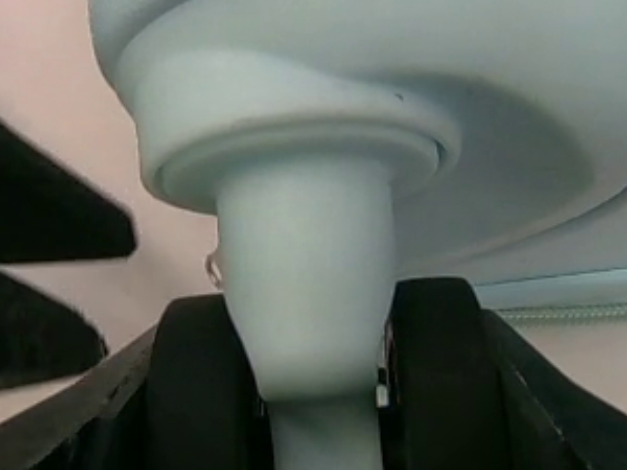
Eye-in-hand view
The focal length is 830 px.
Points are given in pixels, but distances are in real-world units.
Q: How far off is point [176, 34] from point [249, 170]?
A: 19 millimeters
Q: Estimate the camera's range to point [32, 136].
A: 390 millimeters
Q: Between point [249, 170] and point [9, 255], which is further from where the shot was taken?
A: point [9, 255]
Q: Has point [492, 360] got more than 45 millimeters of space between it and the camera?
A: yes
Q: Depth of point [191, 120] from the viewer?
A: 99 millimeters
